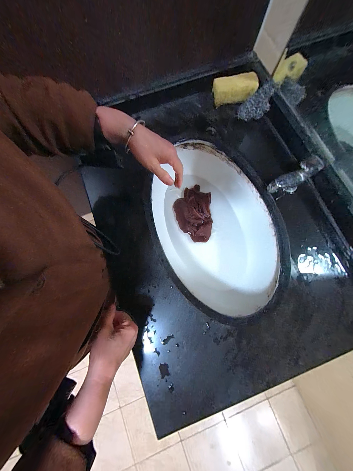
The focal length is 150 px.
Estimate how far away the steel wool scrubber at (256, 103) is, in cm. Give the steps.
Edges: (237, 118), (275, 84)
True size: about 14.5 cm
Size in the image = sqrt((275 - 237)^2 + (118 - 84)^2) = 51 px
Distance = focal length * true size / size in the image = 150 * 14.5 / 51 = 42.6 cm
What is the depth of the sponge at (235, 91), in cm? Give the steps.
Edges: (212, 93), (259, 84)
True size: about 14.5 cm
Size in the image = sqrt((259 - 212)^2 + (93 - 84)^2) = 48 px
Distance = focal length * true size / size in the image = 150 * 14.5 / 48 = 45.3 cm
